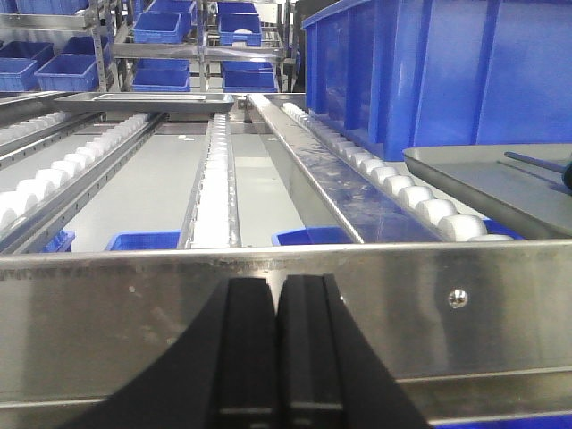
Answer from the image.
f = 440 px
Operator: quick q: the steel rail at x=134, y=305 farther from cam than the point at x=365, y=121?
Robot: No
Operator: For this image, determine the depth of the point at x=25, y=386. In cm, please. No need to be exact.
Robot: 18
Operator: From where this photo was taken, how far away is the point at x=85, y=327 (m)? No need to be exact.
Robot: 0.18
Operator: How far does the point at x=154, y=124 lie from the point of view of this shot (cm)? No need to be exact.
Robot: 89
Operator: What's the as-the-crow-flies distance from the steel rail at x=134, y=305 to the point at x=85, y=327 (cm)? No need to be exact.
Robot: 2
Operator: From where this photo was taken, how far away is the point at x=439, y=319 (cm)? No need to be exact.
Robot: 19
